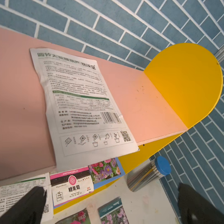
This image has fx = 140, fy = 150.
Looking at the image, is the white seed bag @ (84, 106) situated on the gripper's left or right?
Left
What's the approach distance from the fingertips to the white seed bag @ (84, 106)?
10.6 cm
